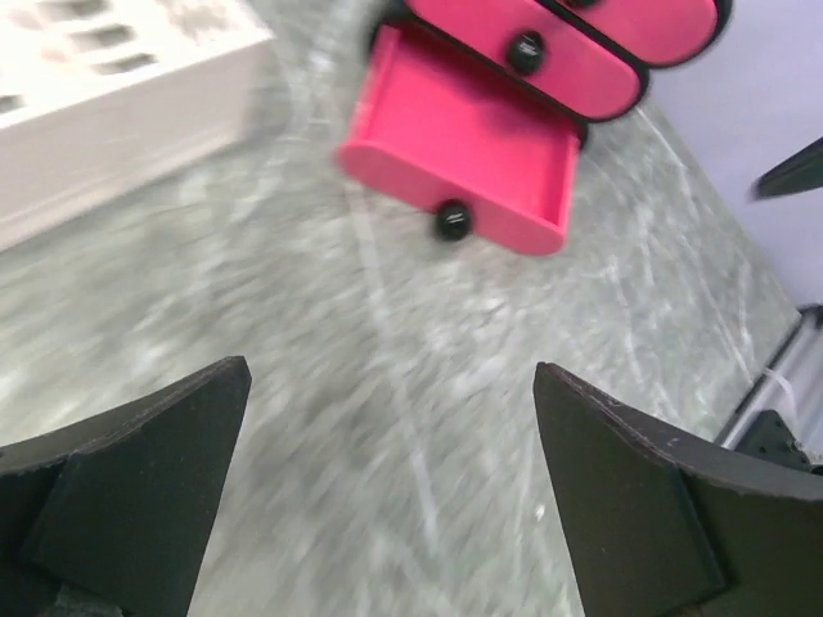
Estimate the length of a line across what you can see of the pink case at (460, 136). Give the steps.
Physical span ≈ 17.3 cm
Opposite edges: (362, 93), (571, 185)
Span in pixels = sqrt((571 - 362)^2 + (185 - 93)^2) = 228 px
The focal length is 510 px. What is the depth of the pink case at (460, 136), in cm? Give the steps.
Distance = focal length * physical span / span in pixels = 510 * 17.3 / 228 = 38.7 cm
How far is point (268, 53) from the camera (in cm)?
36.4
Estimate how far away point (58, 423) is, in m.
0.244
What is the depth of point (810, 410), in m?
0.499
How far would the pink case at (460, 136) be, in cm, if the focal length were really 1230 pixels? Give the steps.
Distance = focal length * physical span / span in pixels = 1230 * 17.3 / 228 = 93.3 cm
